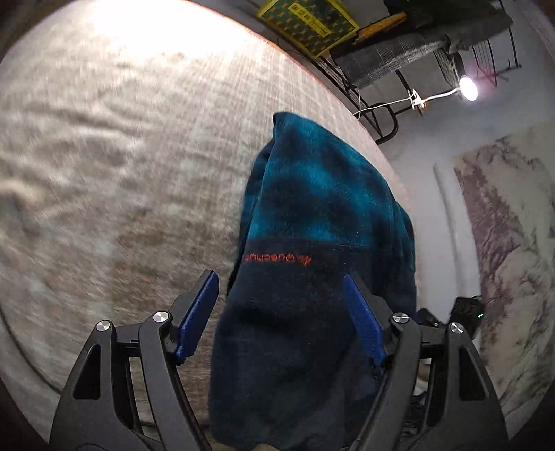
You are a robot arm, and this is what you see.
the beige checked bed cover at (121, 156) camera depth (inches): 5.5
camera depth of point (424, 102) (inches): 32.8
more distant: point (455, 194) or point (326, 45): point (455, 194)
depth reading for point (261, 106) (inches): 10.4
